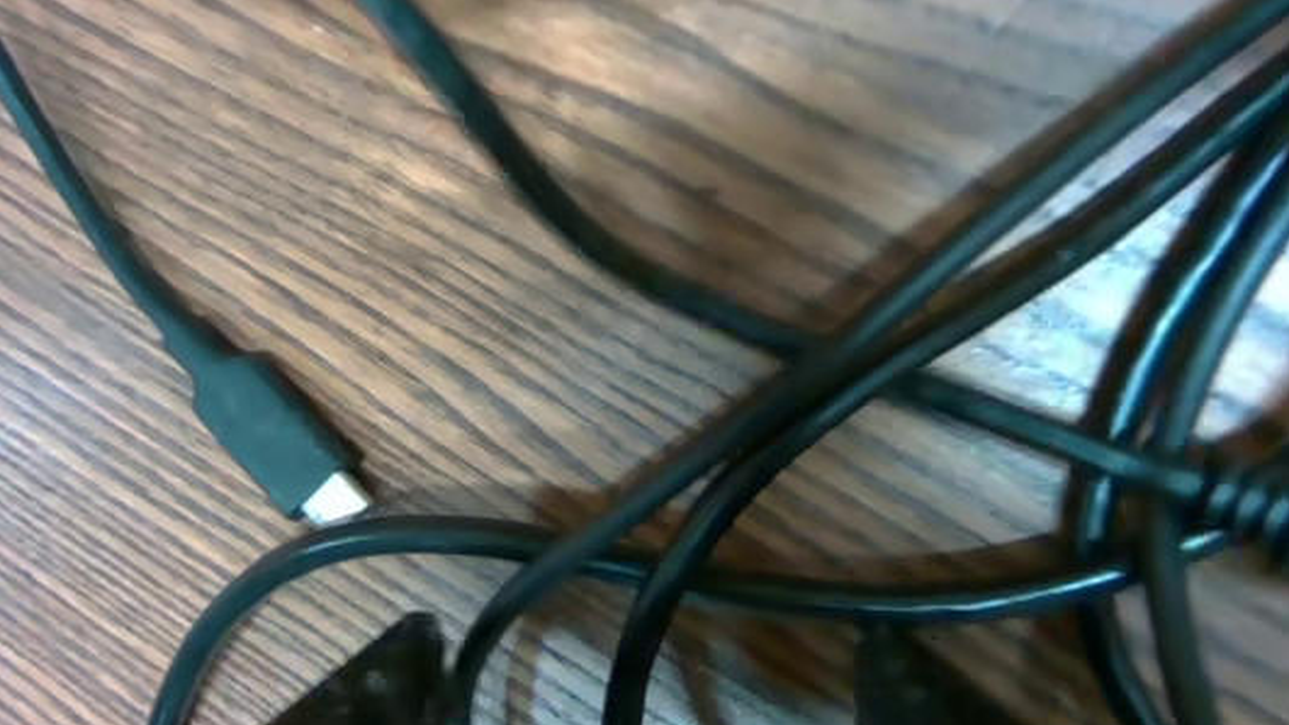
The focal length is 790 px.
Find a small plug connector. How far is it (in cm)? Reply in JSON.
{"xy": [261, 417], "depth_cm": 11.5}
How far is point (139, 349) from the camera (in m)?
0.13
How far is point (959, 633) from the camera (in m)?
0.10
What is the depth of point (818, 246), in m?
0.10
